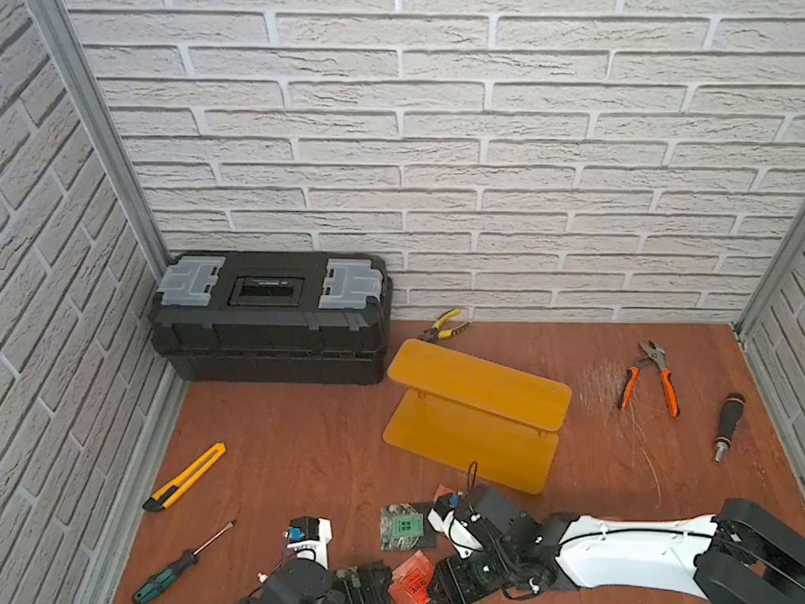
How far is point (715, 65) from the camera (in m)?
0.871
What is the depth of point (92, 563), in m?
0.945
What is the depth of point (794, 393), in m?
1.118
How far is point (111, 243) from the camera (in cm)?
99.1
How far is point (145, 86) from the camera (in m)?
0.896
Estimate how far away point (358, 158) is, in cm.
98.7
